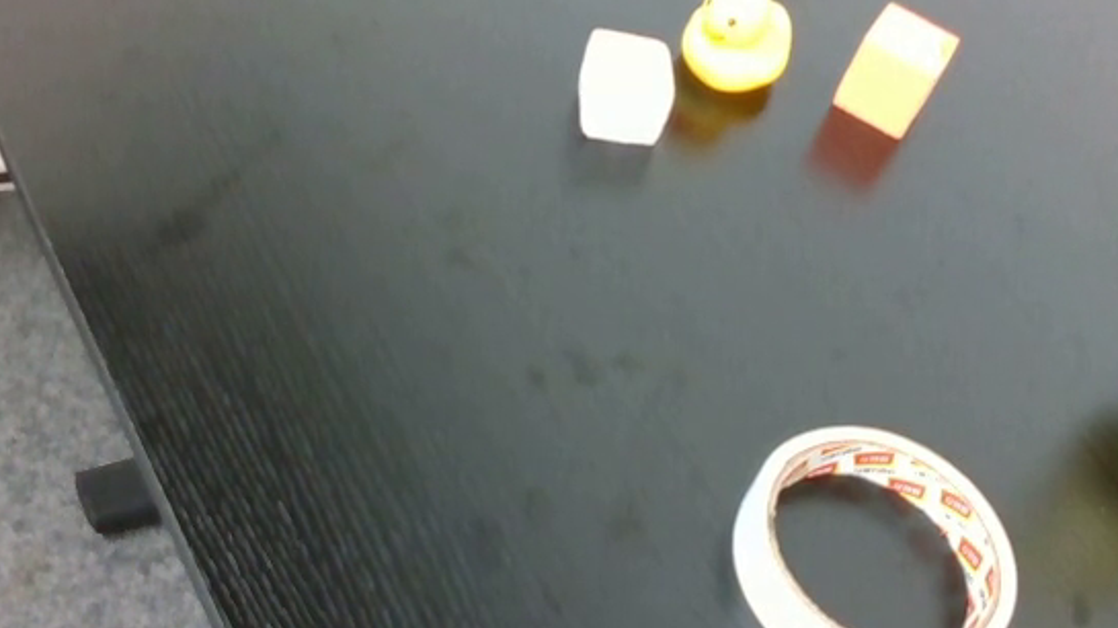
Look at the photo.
If this photo were rotated 90 degrees clockwise, would the tape roll be below or above the white cube located at (624, 79)? Return JSON.

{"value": "below"}

Turn this picture upside down. Is the white cube located at (624, 79) then on the left or right of the tape roll? Return JSON.

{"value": "right"}

If a camera's view just spans the tape roll, would the white cube located at (624, 79) at that same distance fit inside it too? Return JSON.

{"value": "yes"}

Suppose the yellow duck gets the label 'larger item' and the tape roll gets 'smaller item'. Is that labeling mistaken? Return JSON.

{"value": "yes"}

